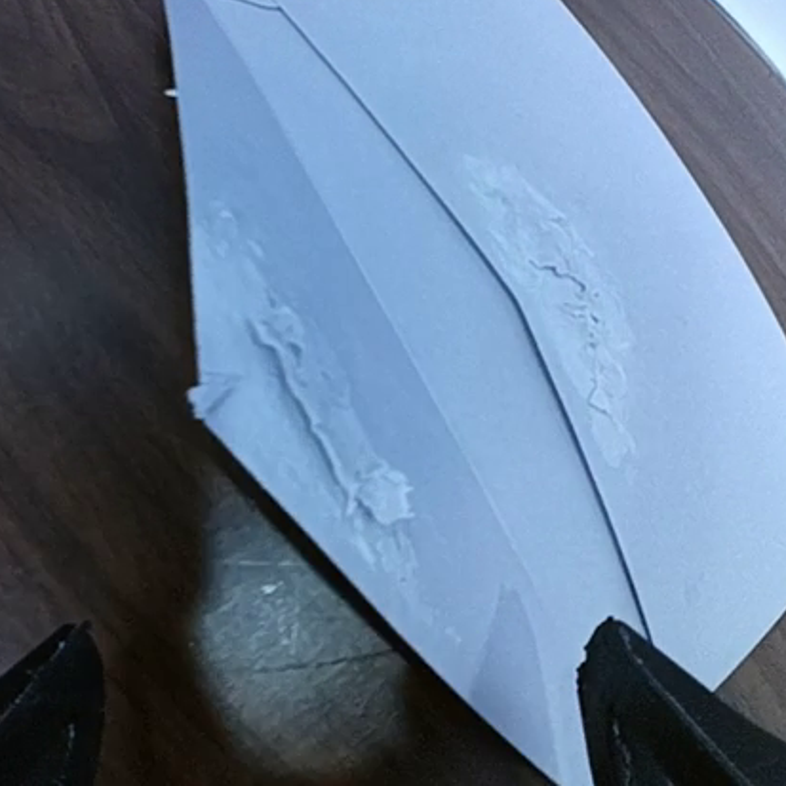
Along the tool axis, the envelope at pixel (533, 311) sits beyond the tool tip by 7.2 cm.
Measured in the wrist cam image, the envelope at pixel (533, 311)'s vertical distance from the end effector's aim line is 3.2 cm up.
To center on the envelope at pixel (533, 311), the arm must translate right.
